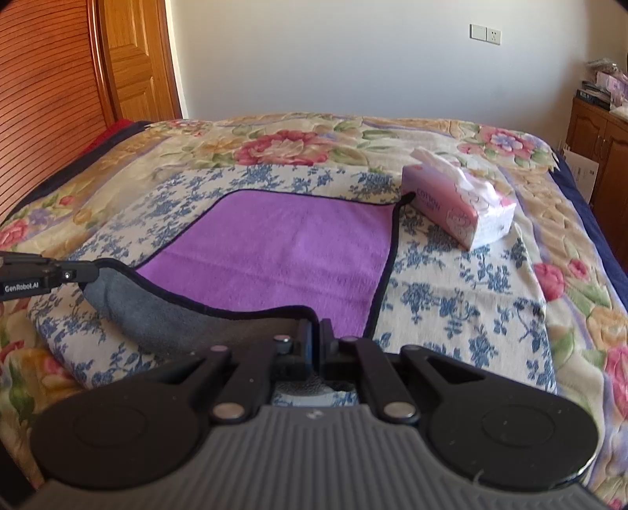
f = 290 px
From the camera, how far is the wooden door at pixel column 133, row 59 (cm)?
Roughly 122.0 cm.
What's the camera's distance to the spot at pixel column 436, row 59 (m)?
Around 1.192 m.
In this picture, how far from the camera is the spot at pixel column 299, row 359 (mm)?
It's about 91 mm away.
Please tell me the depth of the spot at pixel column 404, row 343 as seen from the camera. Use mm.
It's roughly 244 mm from the lens.
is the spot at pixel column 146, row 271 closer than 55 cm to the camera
Yes.
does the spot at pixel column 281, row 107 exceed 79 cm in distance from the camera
Yes.
